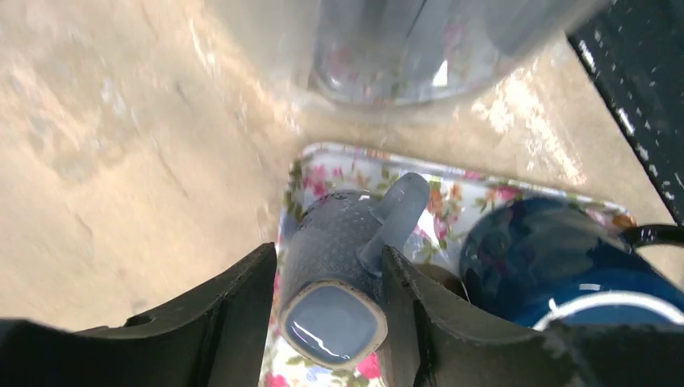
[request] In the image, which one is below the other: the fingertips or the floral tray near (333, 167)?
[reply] the fingertips
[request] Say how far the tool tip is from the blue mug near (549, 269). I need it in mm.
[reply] 96
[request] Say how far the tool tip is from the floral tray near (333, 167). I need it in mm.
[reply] 79
